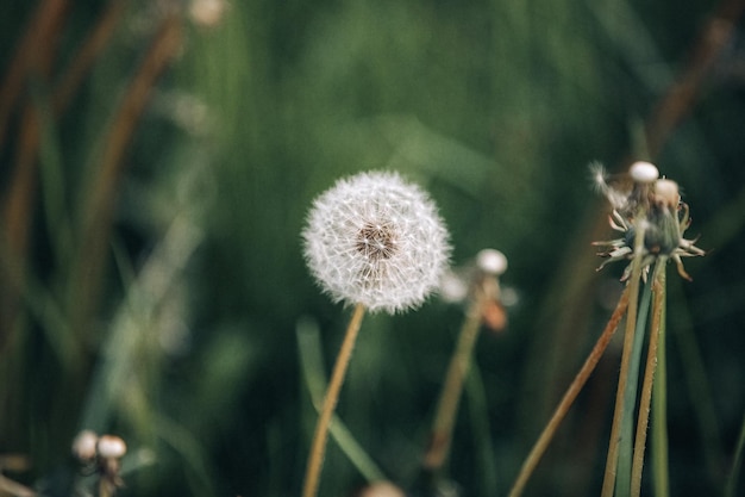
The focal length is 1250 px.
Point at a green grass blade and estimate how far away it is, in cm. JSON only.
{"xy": [318, 399], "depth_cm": 44.6}
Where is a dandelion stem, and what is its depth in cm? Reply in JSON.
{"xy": [455, 386], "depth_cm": 42.1}
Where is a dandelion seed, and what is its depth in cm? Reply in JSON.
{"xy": [376, 242], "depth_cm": 36.5}
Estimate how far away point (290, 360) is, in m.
0.525
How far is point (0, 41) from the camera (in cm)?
57.9
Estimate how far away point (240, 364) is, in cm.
50.8
